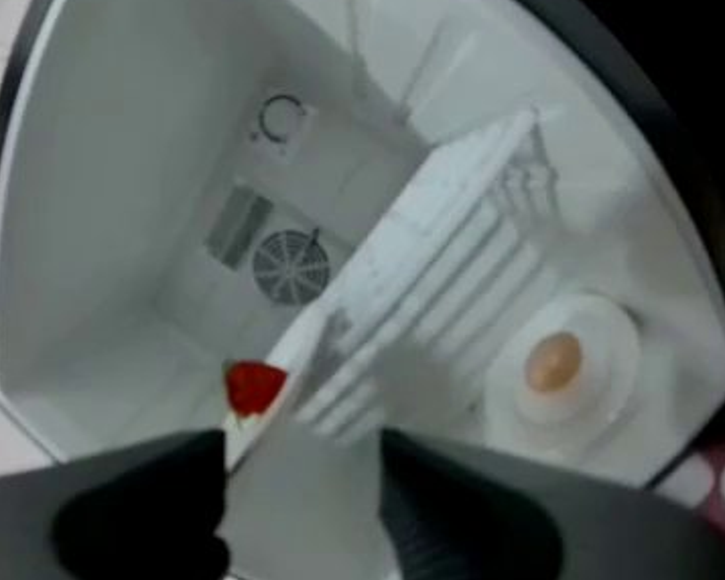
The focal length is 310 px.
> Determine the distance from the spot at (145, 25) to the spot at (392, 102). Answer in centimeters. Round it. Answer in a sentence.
In the real scene, the spot at (145, 25) and the spot at (392, 102) are separated by 17 centimeters, point to point.
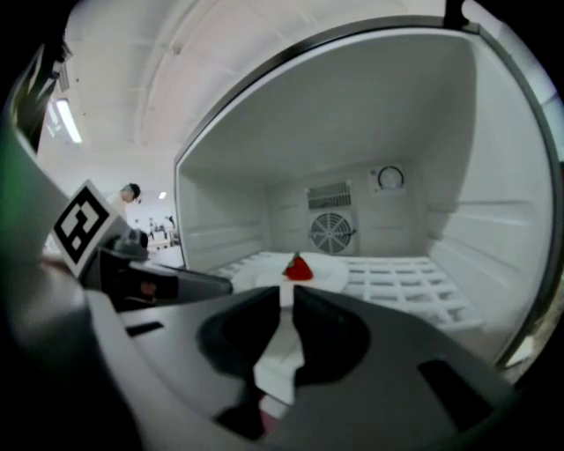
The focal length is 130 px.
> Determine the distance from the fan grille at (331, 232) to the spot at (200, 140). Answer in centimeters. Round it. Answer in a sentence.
In the real scene, the fan grille at (331, 232) and the spot at (200, 140) are separated by 26 centimeters, point to point.
